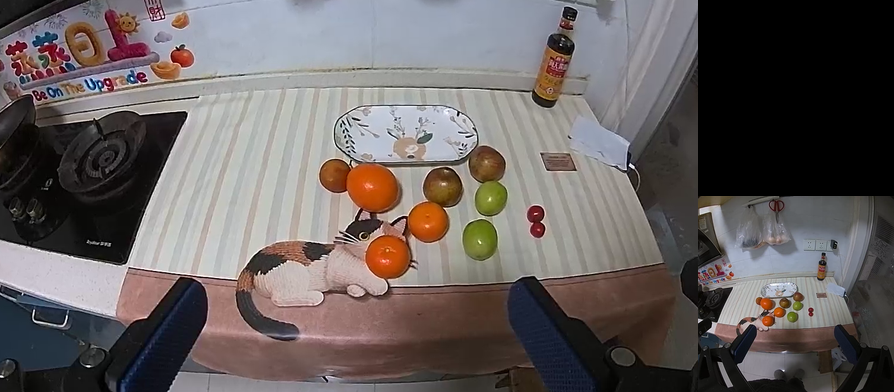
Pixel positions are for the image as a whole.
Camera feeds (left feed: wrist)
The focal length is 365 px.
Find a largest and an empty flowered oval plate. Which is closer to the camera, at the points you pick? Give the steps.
Largest: pixel (373, 186), depth: about 55.9 cm
Empty flowered oval plate: pixel (354, 133), depth: about 70.4 cm
Depths: 55.9 < 70.4
Closer to the camera: largest
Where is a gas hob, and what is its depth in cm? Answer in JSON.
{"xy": [75, 179], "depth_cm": 62.1}
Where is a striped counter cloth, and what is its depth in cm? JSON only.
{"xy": [259, 174], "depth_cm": 65.5}
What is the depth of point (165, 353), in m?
0.079
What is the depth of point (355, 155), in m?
0.652
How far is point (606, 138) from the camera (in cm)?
65.9
